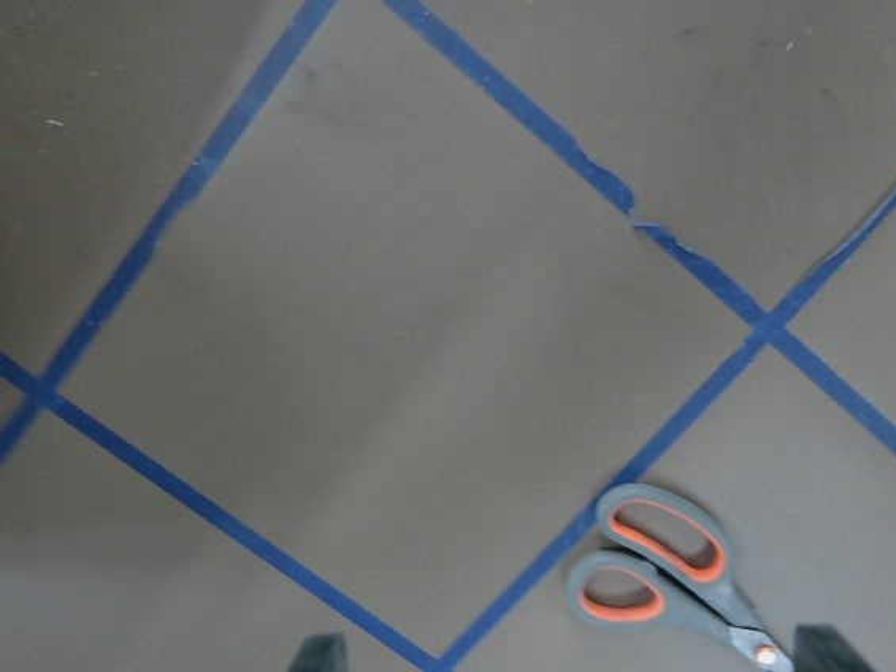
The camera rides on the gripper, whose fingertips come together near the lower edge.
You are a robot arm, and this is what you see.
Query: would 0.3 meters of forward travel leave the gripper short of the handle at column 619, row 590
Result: No
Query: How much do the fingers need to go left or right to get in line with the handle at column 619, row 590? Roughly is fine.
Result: 0.04 meters to the right
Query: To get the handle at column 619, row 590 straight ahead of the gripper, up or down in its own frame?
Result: Down
